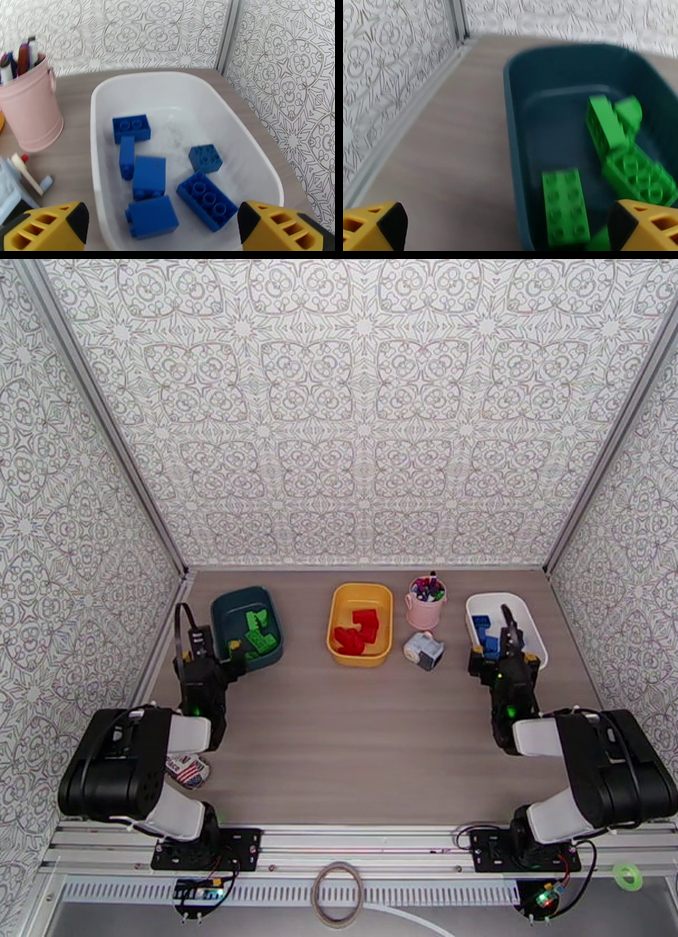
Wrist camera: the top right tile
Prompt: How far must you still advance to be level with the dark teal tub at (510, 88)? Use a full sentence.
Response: Along where the gripper points, the separation between its tips and the dark teal tub at (510, 88) is 5.4 inches.

